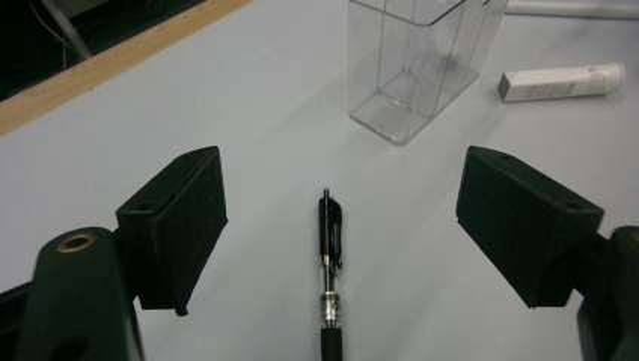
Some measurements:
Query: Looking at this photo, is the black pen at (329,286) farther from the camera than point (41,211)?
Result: nope
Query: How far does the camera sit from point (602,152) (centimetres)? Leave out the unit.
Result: 24.6
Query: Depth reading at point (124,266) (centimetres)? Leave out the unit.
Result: 6.7
